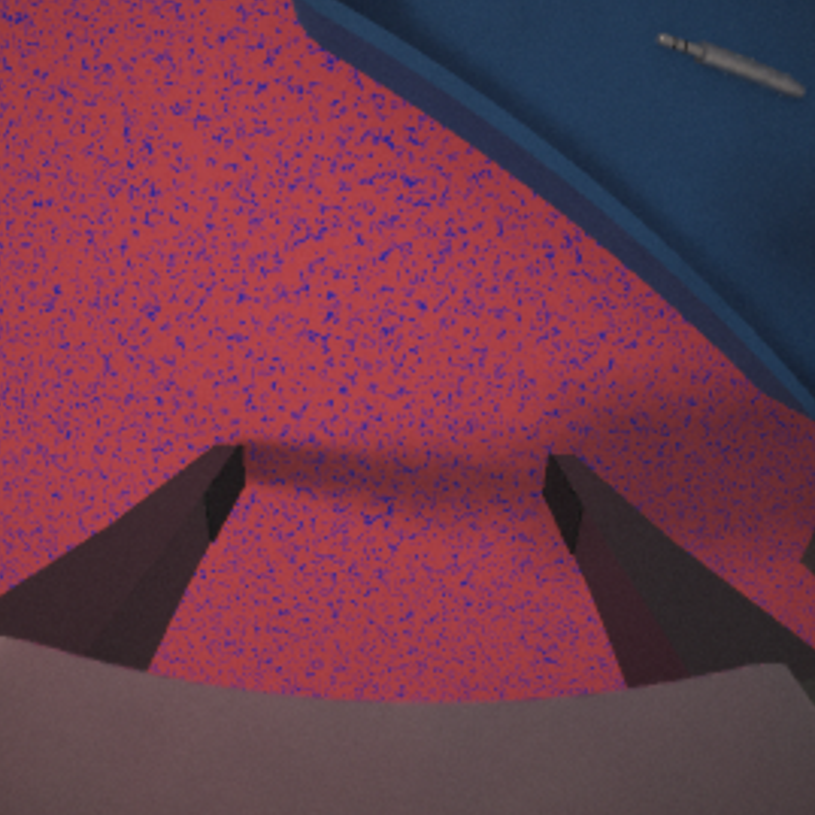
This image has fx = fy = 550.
Estimate the left/right move needed to align the gripper with the tray seen at (574, 10). Measure in millimeters. Answer in JSON. Count right as positive. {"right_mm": 46}
Estimate the left/right move needed to align the gripper with the plug seen at (734, 65). Measure in millimeters. Answer in JSON. Use signs: + is right. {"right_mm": 93}
Estimate the left/right move needed to align the gripper with the point at (789, 286). Measure in millimeters. Answer in JSON. Count right as positive. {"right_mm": 124}
Estimate the left/right move needed to align the gripper with the point at (668, 331). Measure in millimeters. Answer in JSON. Use signs: + is right. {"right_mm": 78}
